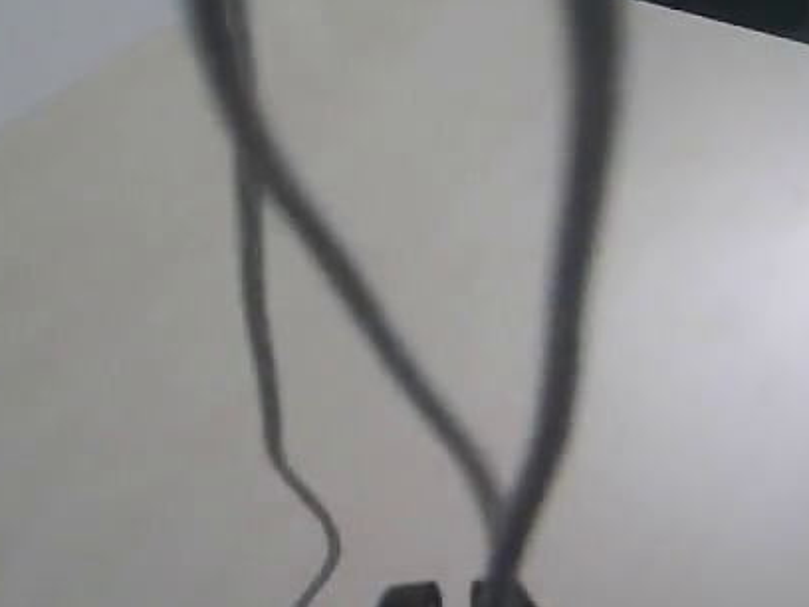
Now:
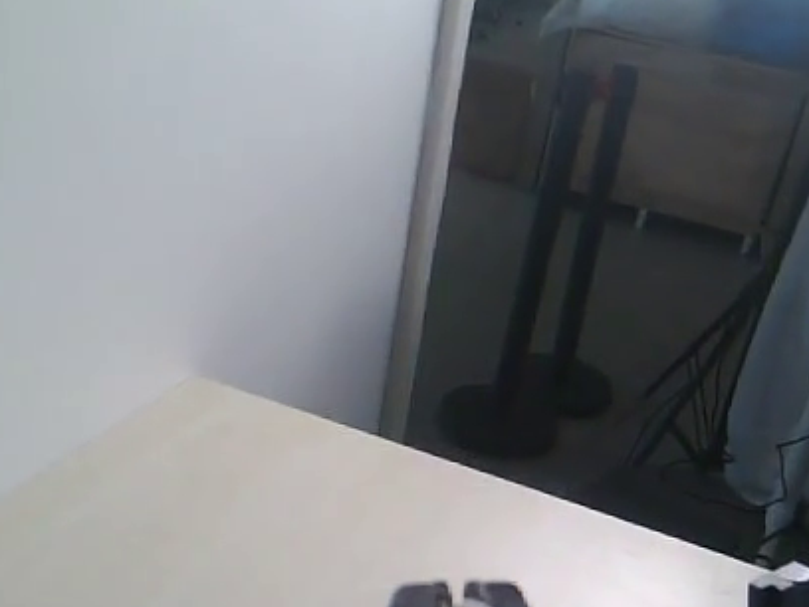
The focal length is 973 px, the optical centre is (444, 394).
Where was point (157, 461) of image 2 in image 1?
[299, 13]
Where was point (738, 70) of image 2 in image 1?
out of view
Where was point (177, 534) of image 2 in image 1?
[333, 95]
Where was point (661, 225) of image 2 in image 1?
out of view
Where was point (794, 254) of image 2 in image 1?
out of view
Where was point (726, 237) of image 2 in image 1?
out of view
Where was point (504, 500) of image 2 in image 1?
[750, 54]
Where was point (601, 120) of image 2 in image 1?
out of view
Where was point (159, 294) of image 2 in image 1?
out of view
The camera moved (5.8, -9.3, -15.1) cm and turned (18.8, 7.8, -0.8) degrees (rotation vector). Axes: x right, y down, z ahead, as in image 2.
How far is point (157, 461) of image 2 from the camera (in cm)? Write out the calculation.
Match in image 1: (299, 13)
Lens distortion: small
Corrected for the turn = (299, 13) rotated by (-18.8, -7.8, 0.8) degrees = (177, 342)
Shift in y = 342 - 461 = -119 px
Pixels from centre = 342 - 394 = -52 px
Depth = (focal length × move down - pixels from centre × move ahead) / shift = (973 × (-9.3) - (-52) × (-15.1)) / (-119) = (-9048.9 - 785.2) / (-119) = -9834.1 / (-119) = 82.6 cm
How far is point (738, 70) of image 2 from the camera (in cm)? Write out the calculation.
Match in image 1: out of view, so can't triangulate
Depth by eye ≈ 351.1 cm
